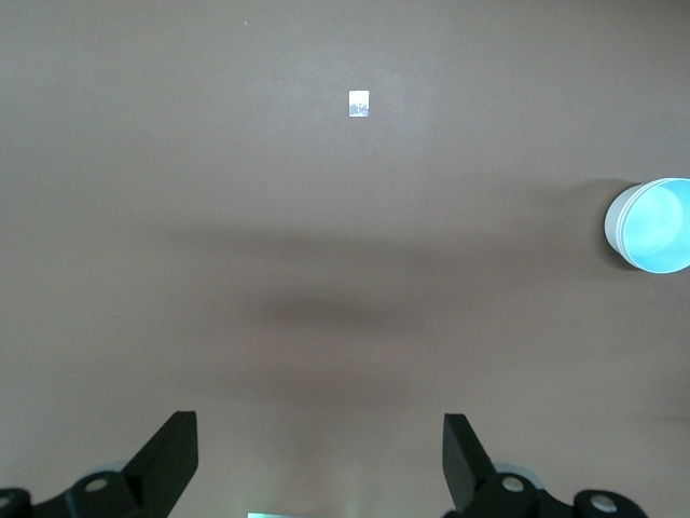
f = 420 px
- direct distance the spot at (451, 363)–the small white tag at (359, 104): 0.382 m
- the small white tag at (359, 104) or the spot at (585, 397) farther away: the spot at (585, 397)
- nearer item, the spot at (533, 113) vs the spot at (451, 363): the spot at (533, 113)
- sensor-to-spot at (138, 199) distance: 0.546 m
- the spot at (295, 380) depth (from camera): 0.617 m
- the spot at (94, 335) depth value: 0.593 m
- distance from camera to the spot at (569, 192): 0.553 m
